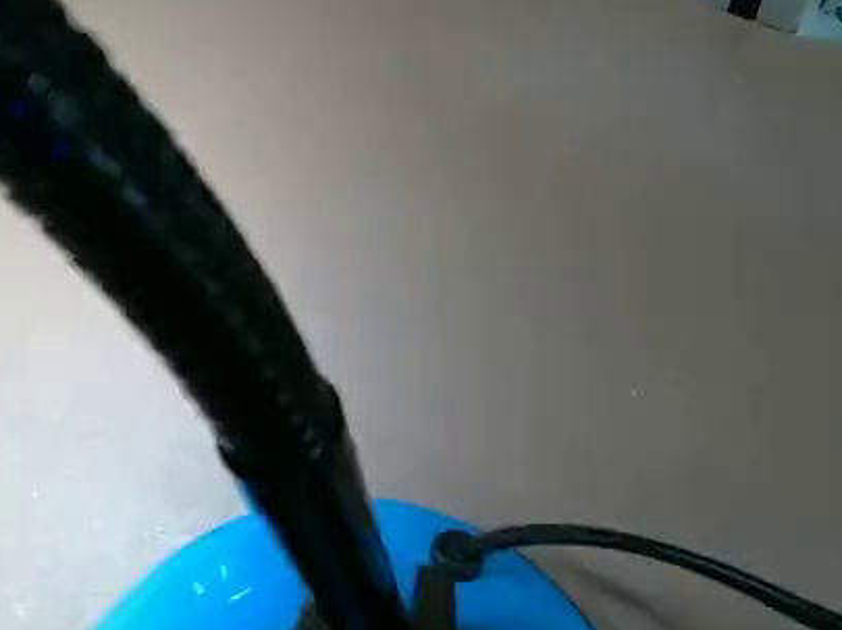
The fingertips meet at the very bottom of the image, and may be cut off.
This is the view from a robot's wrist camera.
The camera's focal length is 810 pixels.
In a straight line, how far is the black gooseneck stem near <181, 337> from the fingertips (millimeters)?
approx 109 millimeters
